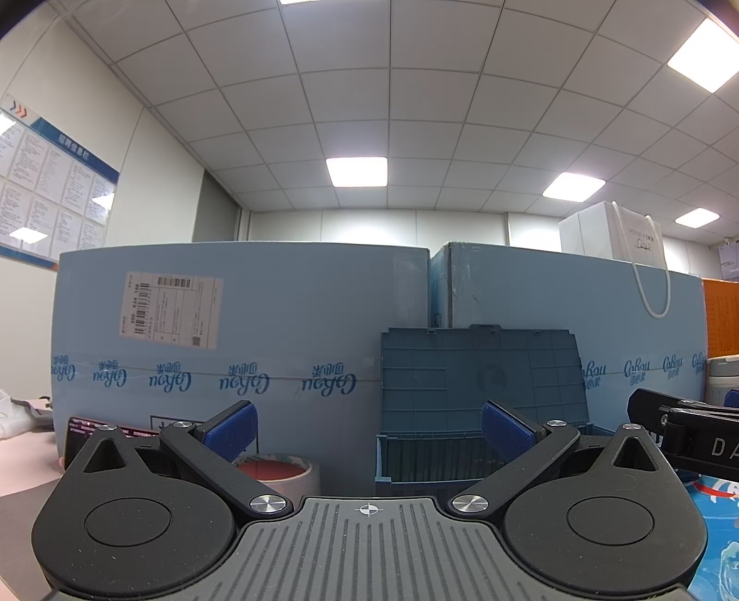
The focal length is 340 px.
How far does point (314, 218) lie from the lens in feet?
13.750

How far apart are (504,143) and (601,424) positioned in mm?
2923

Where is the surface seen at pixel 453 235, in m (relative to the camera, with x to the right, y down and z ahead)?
(1.016, -1.038, 4.084)

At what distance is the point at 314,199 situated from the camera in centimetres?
389.7

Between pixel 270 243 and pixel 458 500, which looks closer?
pixel 458 500

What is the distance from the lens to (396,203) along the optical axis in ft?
13.084

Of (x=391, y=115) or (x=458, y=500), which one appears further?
(x=391, y=115)

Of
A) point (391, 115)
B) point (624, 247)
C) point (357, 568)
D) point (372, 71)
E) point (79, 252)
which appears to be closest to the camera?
point (357, 568)

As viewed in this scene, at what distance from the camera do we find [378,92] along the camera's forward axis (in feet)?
6.705

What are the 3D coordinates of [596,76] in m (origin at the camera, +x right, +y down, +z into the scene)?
(1.496, -1.609, 1.474)

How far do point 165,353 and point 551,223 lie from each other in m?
4.651

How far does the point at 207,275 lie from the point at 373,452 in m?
0.250

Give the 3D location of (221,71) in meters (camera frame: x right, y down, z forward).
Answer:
(-1.003, -1.656, 1.707)

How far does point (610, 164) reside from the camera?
2.506m

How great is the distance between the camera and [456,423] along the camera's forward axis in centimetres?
28.0

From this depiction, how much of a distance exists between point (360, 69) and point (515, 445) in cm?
238.0

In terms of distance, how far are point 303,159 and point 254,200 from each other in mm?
1195

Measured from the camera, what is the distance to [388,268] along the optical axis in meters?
0.347

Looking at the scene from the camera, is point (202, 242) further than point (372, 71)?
No

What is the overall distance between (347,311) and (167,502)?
28.9cm

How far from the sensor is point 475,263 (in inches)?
13.00

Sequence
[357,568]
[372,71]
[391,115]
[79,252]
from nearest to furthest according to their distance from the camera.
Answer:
1. [357,568]
2. [79,252]
3. [372,71]
4. [391,115]

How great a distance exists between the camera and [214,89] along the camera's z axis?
73.86 inches
